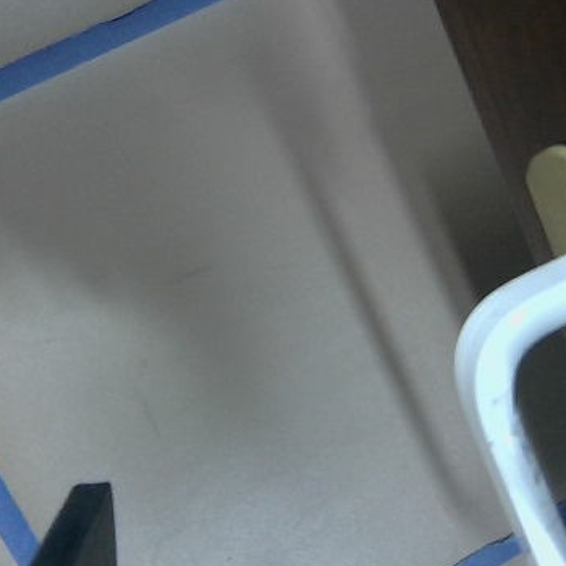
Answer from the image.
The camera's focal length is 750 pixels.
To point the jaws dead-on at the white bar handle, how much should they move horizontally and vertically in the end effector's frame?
Right by 42 millimetres, up by 47 millimetres

